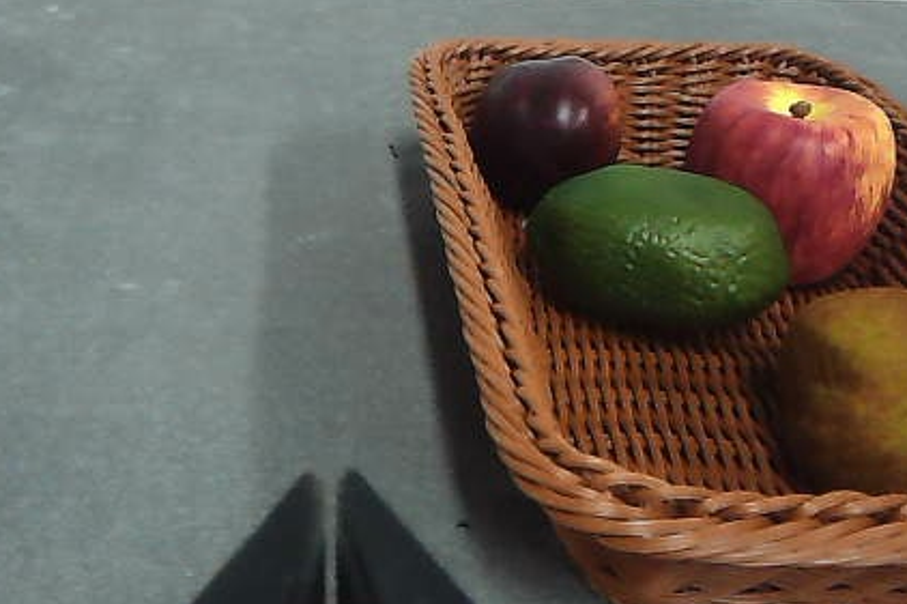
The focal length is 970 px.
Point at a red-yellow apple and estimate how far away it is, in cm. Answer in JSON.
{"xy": [794, 166], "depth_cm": 33.3}
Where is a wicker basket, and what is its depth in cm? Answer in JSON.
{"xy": [639, 536], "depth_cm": 20.0}
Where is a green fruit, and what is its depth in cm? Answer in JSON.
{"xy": [658, 246], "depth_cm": 31.0}
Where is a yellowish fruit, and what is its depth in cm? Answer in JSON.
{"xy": [886, 392], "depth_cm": 25.2}
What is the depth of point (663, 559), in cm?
21.2
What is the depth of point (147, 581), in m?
0.254
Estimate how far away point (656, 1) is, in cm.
70.8
